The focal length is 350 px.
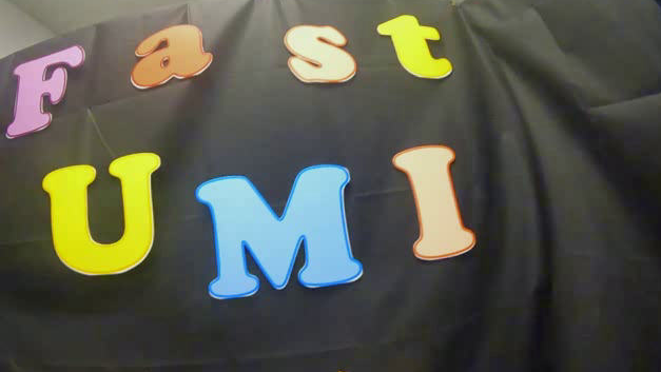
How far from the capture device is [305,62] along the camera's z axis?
3.093 ft

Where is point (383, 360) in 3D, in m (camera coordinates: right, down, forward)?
(0.150, 0.465, 0.726)

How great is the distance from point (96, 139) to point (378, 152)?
0.774 meters

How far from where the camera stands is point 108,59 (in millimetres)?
911

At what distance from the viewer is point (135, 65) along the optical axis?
906mm

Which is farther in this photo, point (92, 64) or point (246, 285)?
point (92, 64)

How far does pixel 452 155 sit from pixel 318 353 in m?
0.662

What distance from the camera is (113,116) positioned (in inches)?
33.20

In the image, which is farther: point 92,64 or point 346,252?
point 92,64

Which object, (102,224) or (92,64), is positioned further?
(92,64)

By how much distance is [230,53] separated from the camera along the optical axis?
0.937 meters

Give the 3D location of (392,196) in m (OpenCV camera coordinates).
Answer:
(0.154, 0.026, 0.847)

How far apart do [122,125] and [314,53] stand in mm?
598

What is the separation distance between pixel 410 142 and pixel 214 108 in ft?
1.714

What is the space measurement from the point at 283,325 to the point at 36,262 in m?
0.710

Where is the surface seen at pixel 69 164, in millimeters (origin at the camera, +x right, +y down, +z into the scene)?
(-723, -105, 780)

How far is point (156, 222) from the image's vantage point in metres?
0.760

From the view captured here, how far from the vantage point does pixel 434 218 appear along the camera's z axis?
836 millimetres

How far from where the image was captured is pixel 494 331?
75.9cm

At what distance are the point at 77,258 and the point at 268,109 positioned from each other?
0.679 meters

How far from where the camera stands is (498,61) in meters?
0.915
